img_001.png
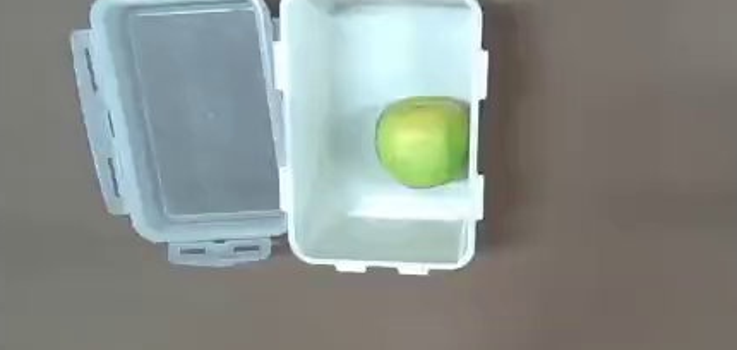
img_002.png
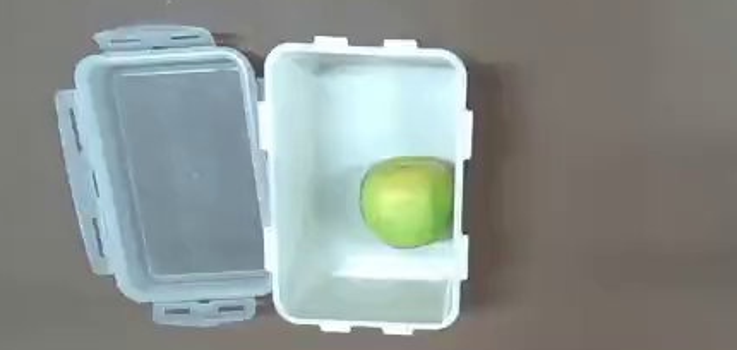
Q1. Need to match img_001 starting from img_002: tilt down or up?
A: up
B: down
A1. B

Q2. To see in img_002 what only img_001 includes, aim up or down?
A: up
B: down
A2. B

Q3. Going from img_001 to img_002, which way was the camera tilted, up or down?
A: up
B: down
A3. A

